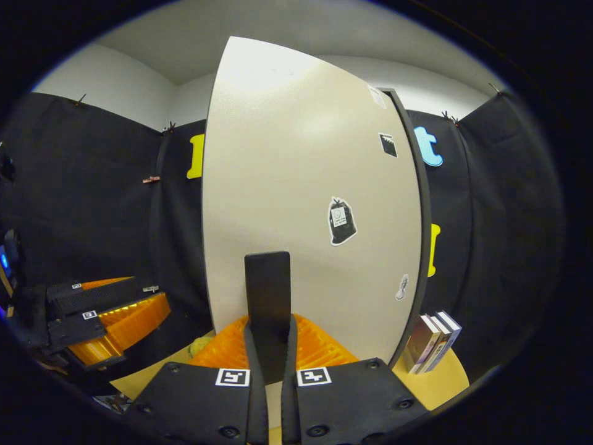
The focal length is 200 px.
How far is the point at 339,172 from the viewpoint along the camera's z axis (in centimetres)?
20.7

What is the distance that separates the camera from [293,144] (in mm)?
180

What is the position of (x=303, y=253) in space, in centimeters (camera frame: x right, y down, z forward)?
(0.7, 3.2, 17.9)

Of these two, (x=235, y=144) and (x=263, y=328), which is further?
(x=235, y=144)

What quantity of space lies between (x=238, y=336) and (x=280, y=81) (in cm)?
28.8

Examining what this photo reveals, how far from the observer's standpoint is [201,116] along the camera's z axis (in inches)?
42.48

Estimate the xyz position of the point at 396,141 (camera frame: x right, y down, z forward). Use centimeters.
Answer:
(17.2, -15.4, 27.8)

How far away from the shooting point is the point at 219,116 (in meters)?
0.146

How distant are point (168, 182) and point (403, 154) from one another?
45.78 inches

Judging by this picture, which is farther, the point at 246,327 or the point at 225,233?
the point at 225,233

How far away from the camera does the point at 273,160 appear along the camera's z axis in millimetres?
169

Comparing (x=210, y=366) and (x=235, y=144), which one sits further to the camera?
(x=235, y=144)

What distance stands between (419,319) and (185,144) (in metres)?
1.503

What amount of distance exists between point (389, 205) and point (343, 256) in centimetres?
11.3

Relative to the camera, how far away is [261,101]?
16.7 cm

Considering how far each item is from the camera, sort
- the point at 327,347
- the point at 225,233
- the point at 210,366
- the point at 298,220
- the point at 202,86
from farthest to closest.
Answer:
the point at 202,86 → the point at 298,220 → the point at 225,233 → the point at 327,347 → the point at 210,366

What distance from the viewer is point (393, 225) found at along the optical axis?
256mm

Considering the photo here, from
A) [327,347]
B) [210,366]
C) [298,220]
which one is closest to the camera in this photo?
[210,366]

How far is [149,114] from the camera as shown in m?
0.948

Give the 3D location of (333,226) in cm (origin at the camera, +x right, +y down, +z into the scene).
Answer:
(3.8, 0.5, 19.9)

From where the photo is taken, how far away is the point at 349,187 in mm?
213

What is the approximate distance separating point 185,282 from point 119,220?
0.525 meters

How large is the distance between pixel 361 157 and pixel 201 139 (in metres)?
1.078
